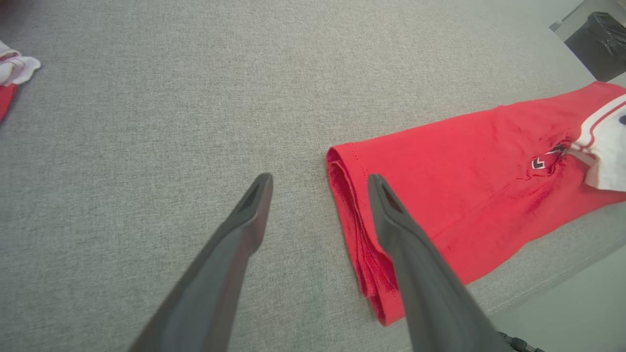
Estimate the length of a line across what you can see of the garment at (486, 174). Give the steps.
Real span ≈ 14.9 cm
Endpoints: (472, 113), (507, 258)
Span in the image = sqrt((507 - 472)^2 + (258 - 113)^2) = 149 px
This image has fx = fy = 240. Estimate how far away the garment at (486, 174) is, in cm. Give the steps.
Depth = focal length * real span / span in the image = 240 * 14.9 / 149 = 24.0 cm
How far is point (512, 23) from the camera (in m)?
0.429
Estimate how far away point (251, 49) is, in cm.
22.7
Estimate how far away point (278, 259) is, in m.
0.168
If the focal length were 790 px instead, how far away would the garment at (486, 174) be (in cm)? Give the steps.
Depth = focal length * real span / span in the image = 790 * 14.9 / 149 = 79.0 cm
